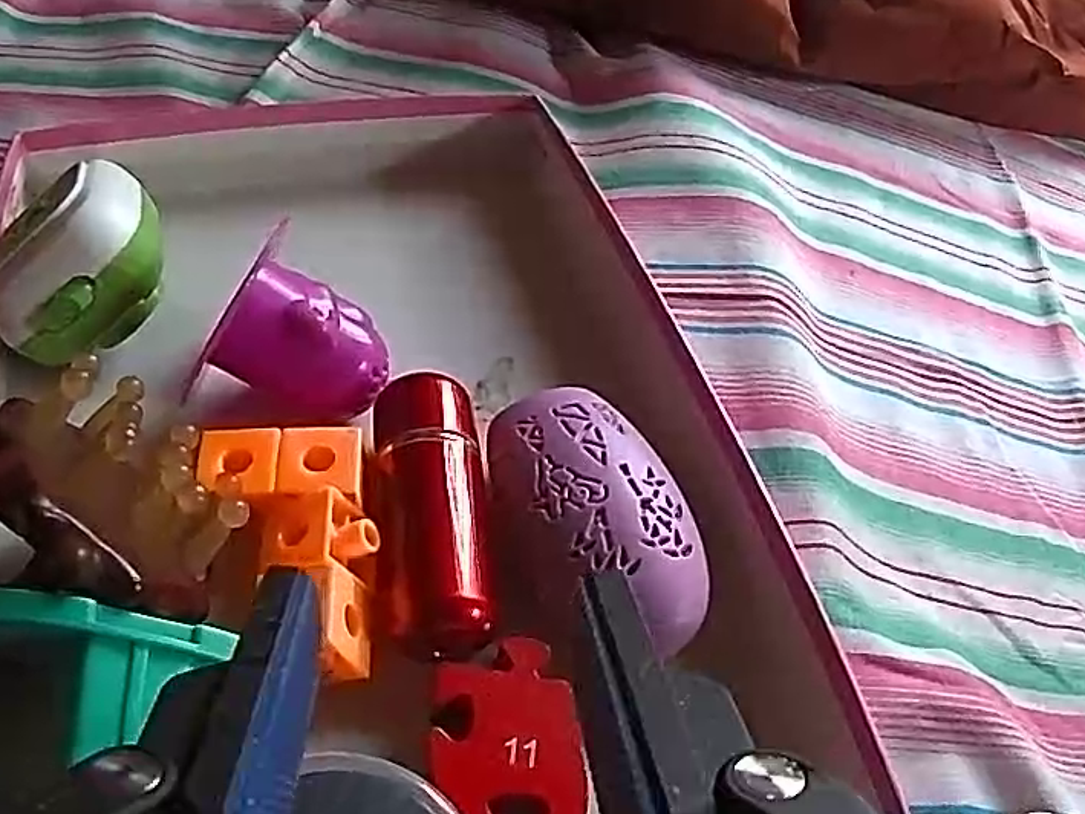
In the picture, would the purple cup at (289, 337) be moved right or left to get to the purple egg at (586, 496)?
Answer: right
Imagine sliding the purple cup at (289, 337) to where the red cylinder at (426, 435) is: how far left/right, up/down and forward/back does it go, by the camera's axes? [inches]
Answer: right by 1.3 in, then down by 0.9 in, then back by 0.3 in
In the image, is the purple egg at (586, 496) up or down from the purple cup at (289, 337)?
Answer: down
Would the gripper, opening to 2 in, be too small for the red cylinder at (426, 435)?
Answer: no
